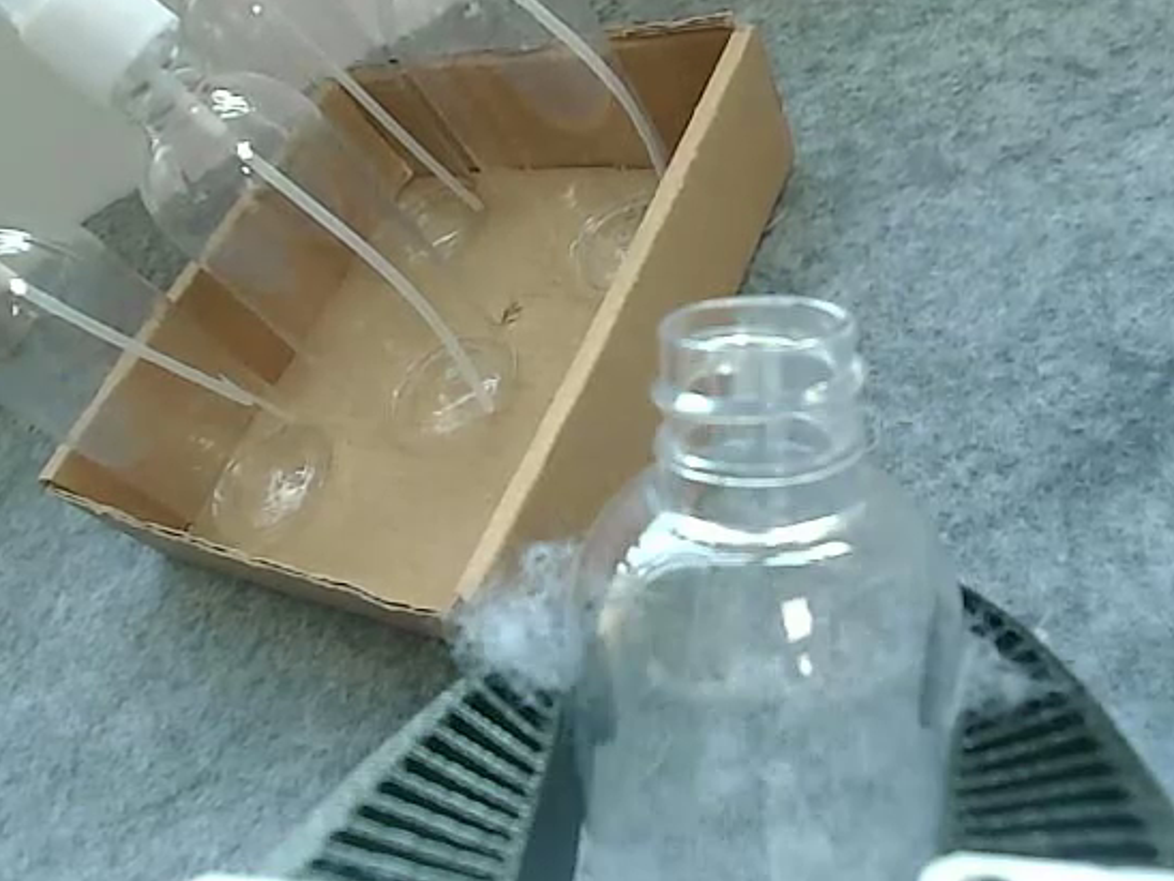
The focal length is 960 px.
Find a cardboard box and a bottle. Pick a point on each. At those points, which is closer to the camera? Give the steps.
Cardboard box: pixel (418, 526), depth ≈ 24.2 cm
Bottle: pixel (765, 611), depth ≈ 10.3 cm
Depths: 10.3 < 24.2
Closer: bottle
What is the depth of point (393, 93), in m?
0.278
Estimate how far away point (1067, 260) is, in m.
0.204
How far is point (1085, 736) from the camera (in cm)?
9.5
